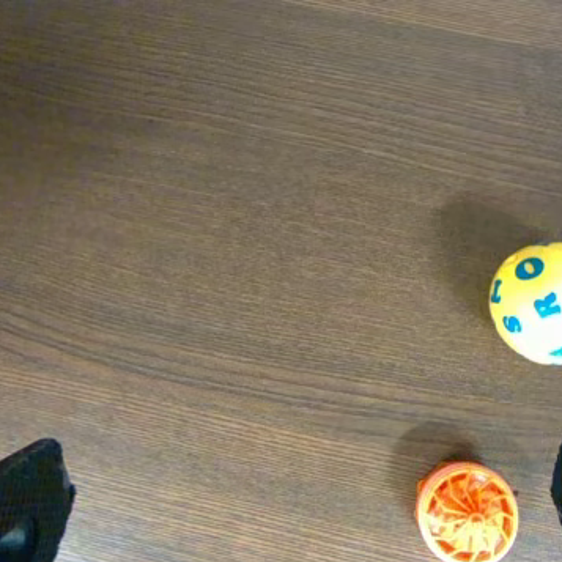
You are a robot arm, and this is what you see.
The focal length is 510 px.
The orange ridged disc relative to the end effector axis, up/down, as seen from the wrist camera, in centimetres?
down: 14.8 centimetres
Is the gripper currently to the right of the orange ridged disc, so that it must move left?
nope
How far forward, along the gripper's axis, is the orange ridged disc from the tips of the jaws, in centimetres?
approx. 11.6 centimetres
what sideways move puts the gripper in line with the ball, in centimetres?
right: 11.7 centimetres
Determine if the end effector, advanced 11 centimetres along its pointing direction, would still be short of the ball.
yep
